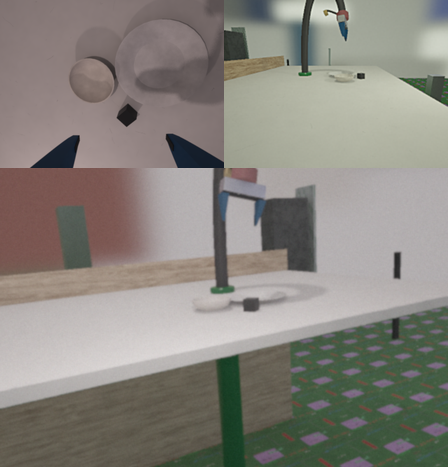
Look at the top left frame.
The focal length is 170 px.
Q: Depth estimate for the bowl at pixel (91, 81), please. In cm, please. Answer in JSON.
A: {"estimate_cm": 41.0}
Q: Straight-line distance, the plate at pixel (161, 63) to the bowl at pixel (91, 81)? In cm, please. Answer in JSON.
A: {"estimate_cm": 17.0}
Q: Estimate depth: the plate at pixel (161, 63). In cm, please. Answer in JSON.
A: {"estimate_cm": 35.9}
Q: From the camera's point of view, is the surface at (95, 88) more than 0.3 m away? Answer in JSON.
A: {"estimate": true}
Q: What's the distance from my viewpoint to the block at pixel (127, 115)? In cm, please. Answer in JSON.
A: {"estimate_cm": 38.9}
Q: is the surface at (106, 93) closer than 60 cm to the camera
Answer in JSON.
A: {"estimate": true}
